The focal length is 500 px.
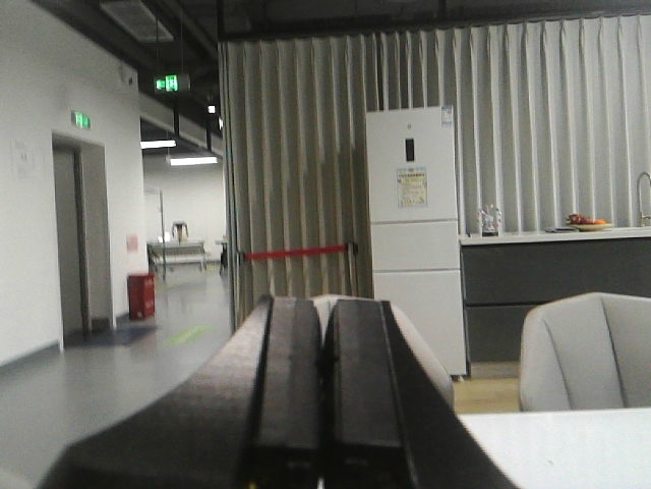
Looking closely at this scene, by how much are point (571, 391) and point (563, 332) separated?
122mm

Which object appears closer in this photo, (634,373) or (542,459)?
(542,459)

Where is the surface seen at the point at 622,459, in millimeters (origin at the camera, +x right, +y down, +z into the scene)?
(422, 339, 715)

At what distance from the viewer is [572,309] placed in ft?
3.715

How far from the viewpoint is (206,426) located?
0.071 metres

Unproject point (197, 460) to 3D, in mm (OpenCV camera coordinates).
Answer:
(-17, 31, 65)

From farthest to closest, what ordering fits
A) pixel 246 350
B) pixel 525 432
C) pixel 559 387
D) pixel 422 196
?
pixel 422 196 > pixel 559 387 > pixel 525 432 > pixel 246 350

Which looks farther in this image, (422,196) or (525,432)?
(422,196)

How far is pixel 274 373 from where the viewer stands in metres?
0.087

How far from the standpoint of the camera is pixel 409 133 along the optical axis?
332.1 cm

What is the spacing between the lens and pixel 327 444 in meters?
0.072

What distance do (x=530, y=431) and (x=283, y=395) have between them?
87.8 cm

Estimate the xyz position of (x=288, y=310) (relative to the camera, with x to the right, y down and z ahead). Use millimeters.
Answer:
(-8, 19, 107)

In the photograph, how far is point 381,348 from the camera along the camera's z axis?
0.094 meters

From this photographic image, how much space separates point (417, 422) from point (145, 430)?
39 millimetres

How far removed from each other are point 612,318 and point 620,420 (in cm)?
32.1

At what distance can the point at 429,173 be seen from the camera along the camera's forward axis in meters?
3.321

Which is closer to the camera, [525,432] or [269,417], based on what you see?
[269,417]

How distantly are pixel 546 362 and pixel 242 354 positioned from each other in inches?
43.67

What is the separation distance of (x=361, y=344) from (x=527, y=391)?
1.030 metres

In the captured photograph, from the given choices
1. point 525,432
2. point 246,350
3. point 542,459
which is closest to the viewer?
point 246,350

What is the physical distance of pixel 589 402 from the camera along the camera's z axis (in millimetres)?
1048

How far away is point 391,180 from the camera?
3.348 m
